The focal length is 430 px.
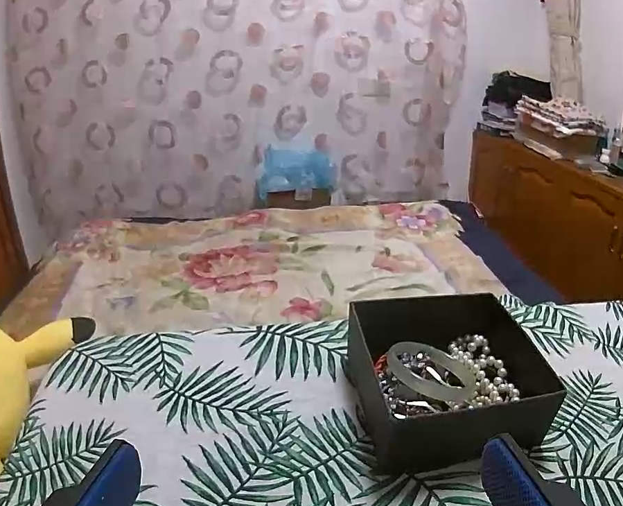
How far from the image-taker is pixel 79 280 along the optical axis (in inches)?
40.74

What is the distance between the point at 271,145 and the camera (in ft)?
6.947

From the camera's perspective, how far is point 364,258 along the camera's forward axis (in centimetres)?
121.0

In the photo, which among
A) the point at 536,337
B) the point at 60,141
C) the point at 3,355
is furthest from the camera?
the point at 60,141

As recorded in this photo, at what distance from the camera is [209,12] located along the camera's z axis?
5.866ft

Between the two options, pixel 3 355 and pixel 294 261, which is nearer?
pixel 3 355

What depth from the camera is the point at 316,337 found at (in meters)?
0.386

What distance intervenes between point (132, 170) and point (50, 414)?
1940 millimetres

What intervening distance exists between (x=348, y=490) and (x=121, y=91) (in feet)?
6.893

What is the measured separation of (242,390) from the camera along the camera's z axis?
32.3 centimetres

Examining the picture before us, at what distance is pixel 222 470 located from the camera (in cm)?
25.0

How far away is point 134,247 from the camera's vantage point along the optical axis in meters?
1.281

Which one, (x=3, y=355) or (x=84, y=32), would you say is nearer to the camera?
(x=3, y=355)

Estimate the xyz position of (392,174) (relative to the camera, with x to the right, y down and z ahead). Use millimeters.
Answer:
(427, -426, 2224)

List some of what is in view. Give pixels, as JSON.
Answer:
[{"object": "pale bangle", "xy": [429, 380]}, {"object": "pearl strand", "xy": [486, 367]}]

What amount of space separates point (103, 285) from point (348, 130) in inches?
58.84

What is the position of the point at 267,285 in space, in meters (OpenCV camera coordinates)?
(-0.110, 0.081, 1.072)

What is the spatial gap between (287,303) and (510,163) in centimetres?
152.0
